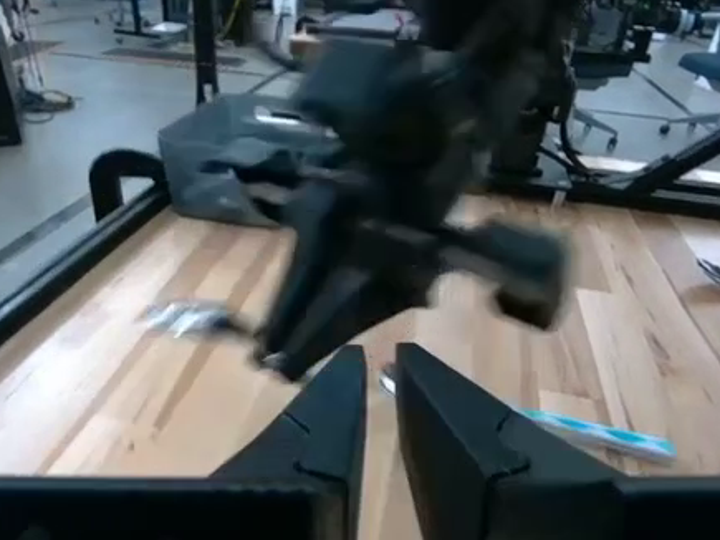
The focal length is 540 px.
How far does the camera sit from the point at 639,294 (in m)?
0.48

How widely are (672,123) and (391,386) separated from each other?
4.04m

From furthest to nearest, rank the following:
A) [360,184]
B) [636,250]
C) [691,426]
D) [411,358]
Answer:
[636,250] > [691,426] > [360,184] > [411,358]

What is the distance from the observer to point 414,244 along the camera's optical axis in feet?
0.75

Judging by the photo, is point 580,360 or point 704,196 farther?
point 704,196

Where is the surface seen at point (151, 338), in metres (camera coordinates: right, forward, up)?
(-0.150, 0.378, -0.049)

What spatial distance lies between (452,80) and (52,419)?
290 millimetres

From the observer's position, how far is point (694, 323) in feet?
1.47

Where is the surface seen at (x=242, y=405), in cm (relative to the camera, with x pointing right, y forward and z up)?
(-7.4, 33.1, -8.4)

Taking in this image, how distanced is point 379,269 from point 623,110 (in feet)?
13.95

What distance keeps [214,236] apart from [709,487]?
20.09 inches

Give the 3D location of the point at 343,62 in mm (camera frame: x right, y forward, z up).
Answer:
(-7, 204, 79)

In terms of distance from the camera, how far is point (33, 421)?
1.001ft

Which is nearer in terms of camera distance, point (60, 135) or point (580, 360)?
point (580, 360)

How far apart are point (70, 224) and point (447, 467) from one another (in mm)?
2639

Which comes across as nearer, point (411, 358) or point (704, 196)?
point (411, 358)

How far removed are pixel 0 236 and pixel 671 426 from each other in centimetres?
256.6

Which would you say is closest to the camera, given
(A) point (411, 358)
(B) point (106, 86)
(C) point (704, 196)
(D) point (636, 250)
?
(A) point (411, 358)

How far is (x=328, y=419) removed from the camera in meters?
0.07

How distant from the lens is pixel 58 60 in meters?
4.89

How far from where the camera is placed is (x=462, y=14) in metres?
0.22

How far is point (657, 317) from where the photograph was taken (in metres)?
0.45

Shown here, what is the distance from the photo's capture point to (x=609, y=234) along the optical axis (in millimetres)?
582
